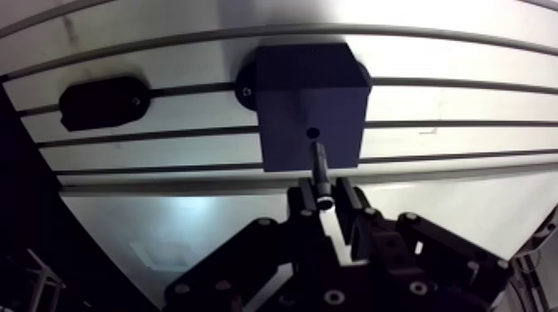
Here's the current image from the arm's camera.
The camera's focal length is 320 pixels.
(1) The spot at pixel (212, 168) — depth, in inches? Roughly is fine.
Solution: Somewhere near 14 in.
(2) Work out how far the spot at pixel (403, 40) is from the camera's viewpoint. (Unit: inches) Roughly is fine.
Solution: Its depth is about 9 in.
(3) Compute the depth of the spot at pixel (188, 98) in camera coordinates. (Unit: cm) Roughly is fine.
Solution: Approximately 28 cm.
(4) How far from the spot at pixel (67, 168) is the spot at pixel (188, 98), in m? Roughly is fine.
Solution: My estimate is 0.21 m.
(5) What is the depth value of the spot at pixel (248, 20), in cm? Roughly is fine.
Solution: The depth is 23 cm.
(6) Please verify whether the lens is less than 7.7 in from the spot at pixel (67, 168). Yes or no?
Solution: no
